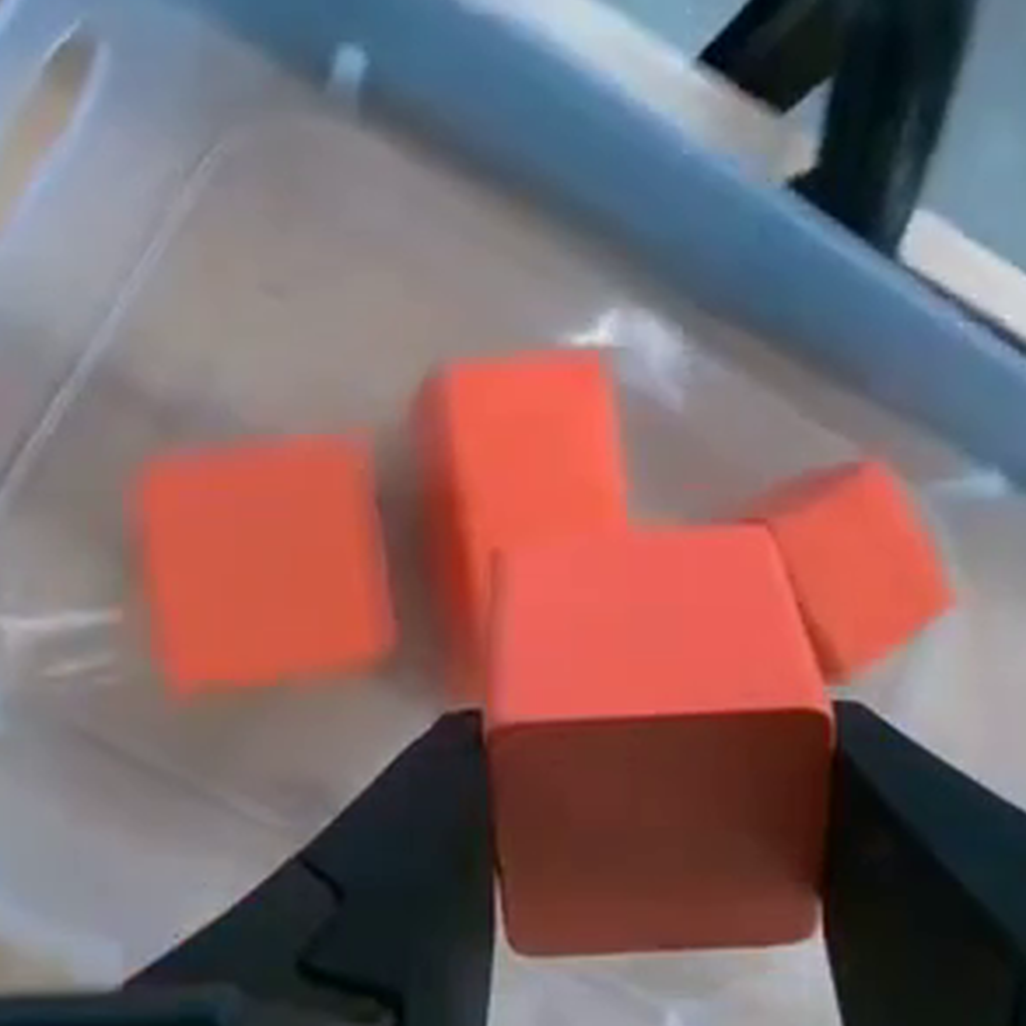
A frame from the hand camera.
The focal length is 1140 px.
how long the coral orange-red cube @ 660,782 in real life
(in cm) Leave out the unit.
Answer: 4.1
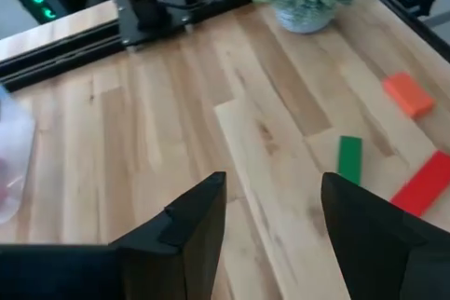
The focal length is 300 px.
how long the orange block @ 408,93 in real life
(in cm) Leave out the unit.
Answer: 6.4
